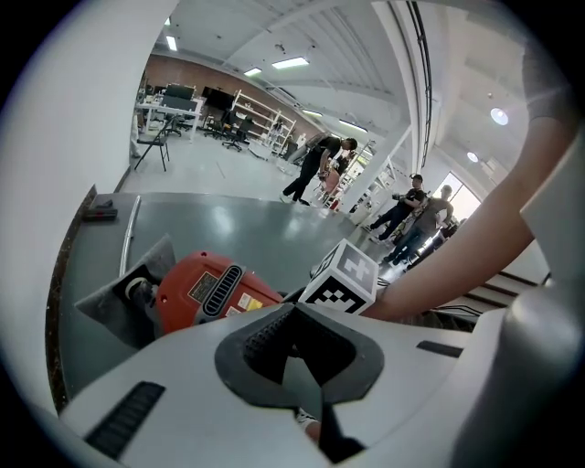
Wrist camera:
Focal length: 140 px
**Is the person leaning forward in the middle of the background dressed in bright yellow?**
No, in dark clothes

**Would pixel x=218, y=313 be farther from the viewpoint than pixel x=351, y=219? (yes/no)**
no

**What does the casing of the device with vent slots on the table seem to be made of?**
Hard plastic

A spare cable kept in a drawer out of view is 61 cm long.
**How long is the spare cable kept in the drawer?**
61 cm

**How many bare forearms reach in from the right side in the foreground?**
There is one bare forearm.

**How far does the camera sit from pixel x=218, y=267? Answer in a sentence.**
In this image, the depth of pixel x=218, y=267 is roughly 0.261 m.

